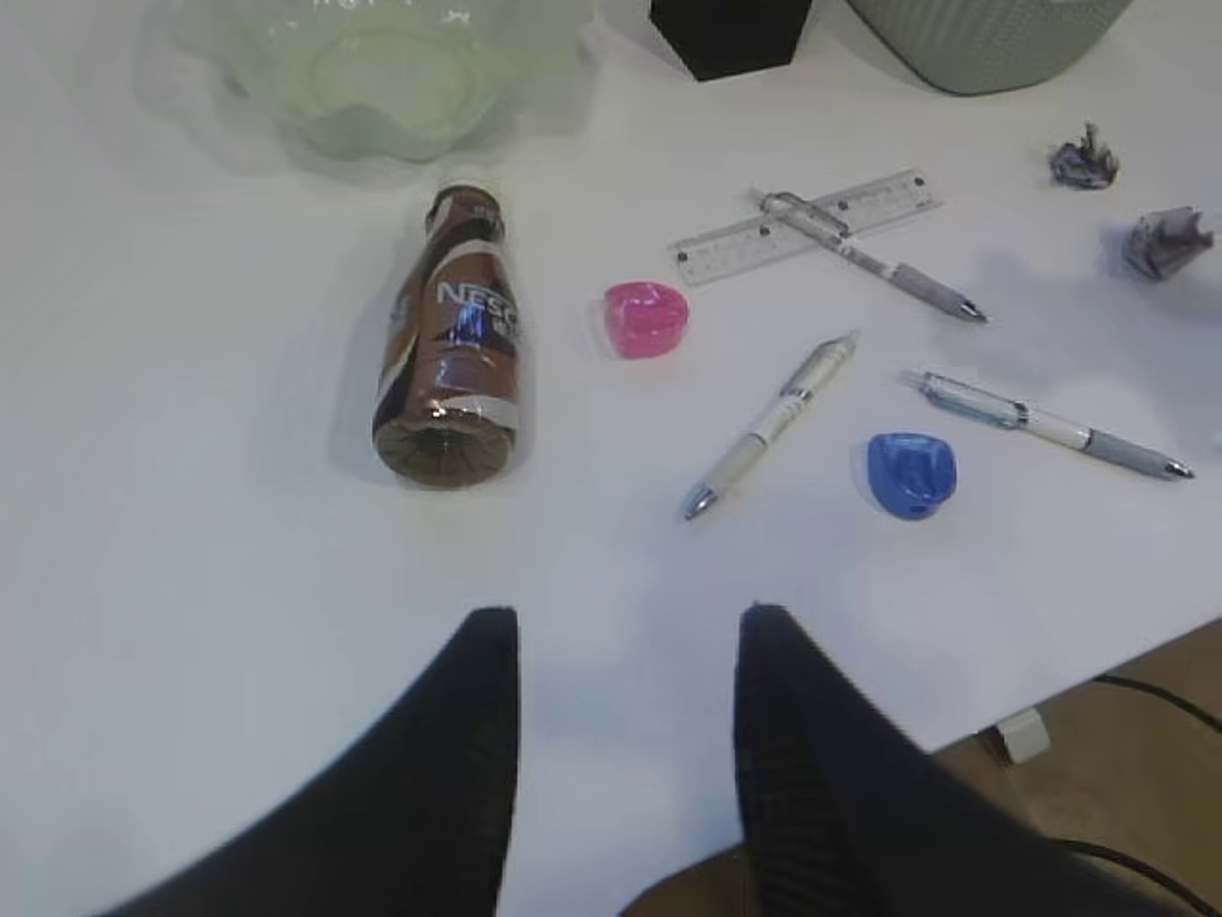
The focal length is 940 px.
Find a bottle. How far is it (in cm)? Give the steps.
Pixel: (447, 392)
Opposite edges: (393, 324), (515, 343)
Size in pixels = √((515 − 393)² + (343 − 324)²) = 123 px
Real size ≈ 5.2 cm
Depth = focal length × real size / size in pixels = 940 × 5.2 / 123 = 39.7 cm
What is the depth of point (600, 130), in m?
0.552
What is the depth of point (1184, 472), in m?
0.465
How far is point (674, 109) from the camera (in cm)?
57.2
